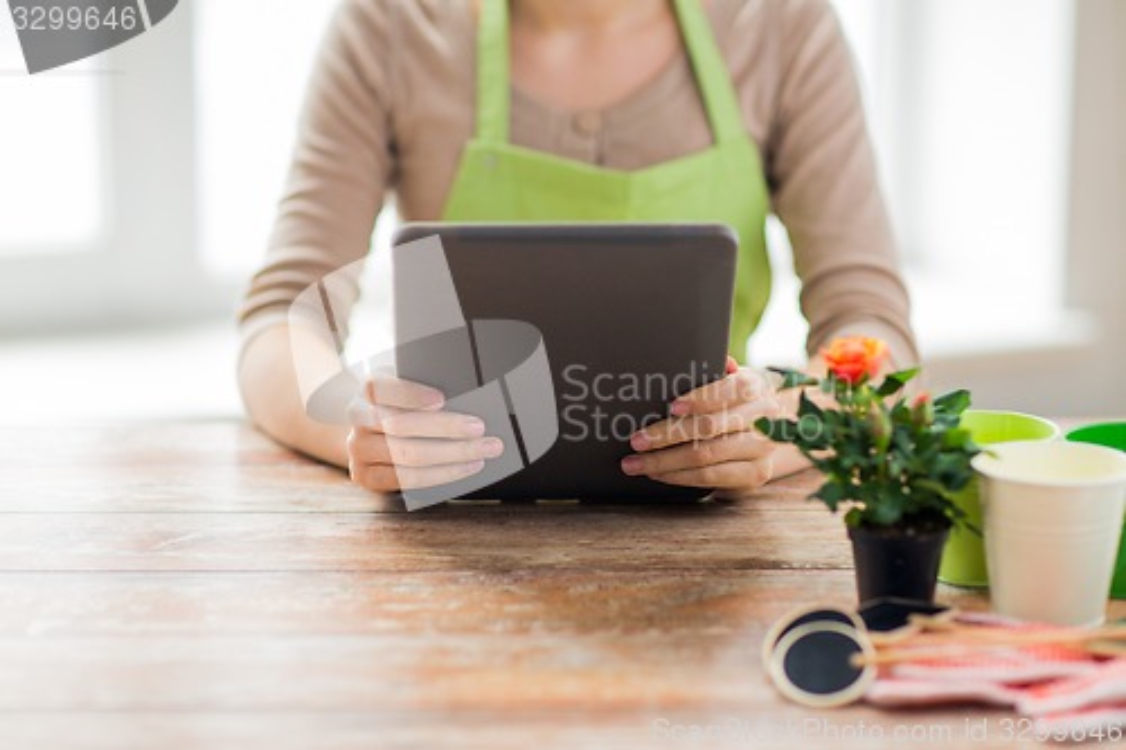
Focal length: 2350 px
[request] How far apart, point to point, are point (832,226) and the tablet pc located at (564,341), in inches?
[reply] The vector from point (832,226) to the tablet pc located at (564,341) has a length of 22.9 inches.
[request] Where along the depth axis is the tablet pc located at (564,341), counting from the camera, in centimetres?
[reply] The tablet pc located at (564,341) is at a depth of 167.8 centimetres.
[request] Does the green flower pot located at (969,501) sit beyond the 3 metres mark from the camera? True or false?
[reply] false
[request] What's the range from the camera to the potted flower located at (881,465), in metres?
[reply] The z-distance from the camera to the potted flower located at (881,465) is 1.458 metres.
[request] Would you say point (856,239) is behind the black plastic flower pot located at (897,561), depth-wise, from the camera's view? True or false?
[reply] true
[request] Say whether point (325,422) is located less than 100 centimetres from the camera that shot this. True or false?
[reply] false
